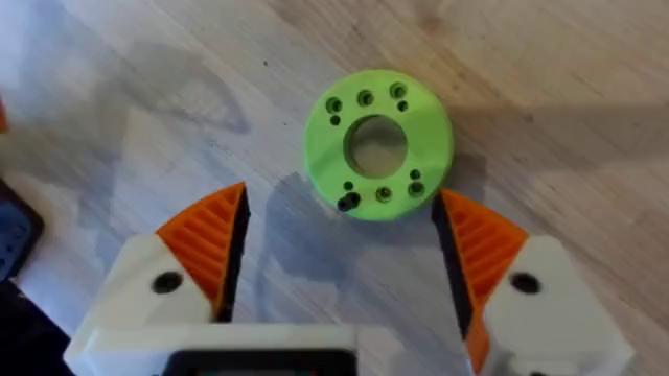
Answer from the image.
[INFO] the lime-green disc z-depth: 21.9 cm
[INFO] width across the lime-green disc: 8.6 cm
